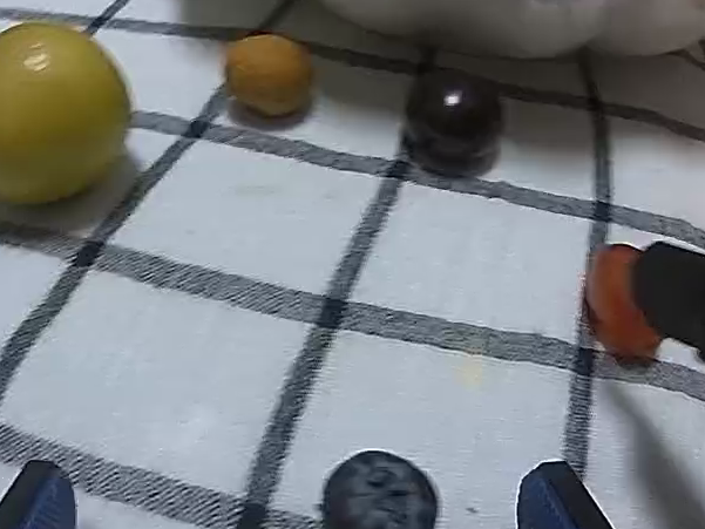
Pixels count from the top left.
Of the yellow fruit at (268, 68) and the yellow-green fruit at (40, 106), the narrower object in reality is the yellow fruit.
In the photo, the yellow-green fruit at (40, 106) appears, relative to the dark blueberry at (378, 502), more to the left.
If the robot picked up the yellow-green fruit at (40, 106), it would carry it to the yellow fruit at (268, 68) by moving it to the right in the frame.
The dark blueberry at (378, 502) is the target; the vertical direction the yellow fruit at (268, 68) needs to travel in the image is down.
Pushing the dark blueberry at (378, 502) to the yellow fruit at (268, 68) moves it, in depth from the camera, farther
